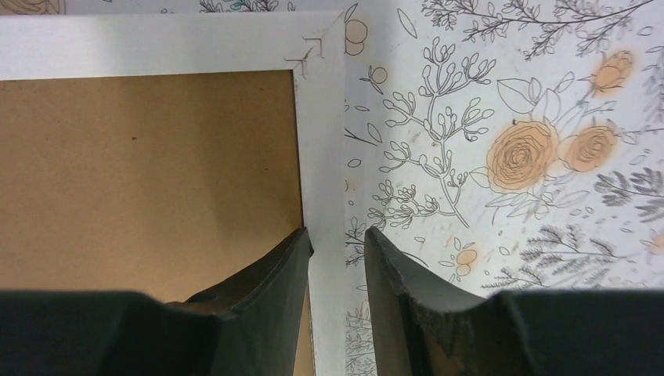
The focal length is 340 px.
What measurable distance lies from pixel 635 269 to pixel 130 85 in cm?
31.5

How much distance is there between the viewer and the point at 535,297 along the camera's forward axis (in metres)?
0.033

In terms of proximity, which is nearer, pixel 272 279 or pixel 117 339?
pixel 117 339

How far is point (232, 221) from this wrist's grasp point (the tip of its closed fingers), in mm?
46

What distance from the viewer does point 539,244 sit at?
0.205m

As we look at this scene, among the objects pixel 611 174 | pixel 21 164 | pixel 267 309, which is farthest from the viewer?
pixel 611 174

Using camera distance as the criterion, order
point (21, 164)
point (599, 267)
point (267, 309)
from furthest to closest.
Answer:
point (599, 267) > point (21, 164) > point (267, 309)

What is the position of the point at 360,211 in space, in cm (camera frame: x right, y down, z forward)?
(1.3, 1.0, 17.4)

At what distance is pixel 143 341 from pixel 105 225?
0.134 m

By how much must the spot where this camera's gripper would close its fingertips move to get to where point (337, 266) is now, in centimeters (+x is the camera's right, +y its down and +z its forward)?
(0.2, 2.0, 2.3)

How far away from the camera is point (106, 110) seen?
12.5cm

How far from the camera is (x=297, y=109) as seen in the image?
0.140 meters

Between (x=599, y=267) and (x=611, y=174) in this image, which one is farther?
(x=599, y=267)

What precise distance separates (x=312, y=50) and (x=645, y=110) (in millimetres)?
175

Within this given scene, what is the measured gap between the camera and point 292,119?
0.463 ft

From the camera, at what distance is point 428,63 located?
14.4 cm

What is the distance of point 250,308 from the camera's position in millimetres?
63

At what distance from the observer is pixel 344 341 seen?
19.4 centimetres

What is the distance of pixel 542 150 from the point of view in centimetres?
17.4

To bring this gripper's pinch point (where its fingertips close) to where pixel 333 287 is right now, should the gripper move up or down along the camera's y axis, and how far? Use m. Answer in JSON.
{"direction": "down", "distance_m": 0.031}

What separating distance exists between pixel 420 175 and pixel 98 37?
0.142 meters

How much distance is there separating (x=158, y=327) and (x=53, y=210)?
0.450ft

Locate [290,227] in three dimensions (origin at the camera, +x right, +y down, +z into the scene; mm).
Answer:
(-21, 17, 161)

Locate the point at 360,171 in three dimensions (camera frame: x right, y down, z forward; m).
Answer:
(0.012, -0.010, 0.163)

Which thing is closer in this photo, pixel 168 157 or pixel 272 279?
pixel 272 279

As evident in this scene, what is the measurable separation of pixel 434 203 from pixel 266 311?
12.7 cm

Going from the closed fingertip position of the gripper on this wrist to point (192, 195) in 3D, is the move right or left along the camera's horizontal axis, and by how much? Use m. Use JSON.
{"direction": "left", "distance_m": 0.061}
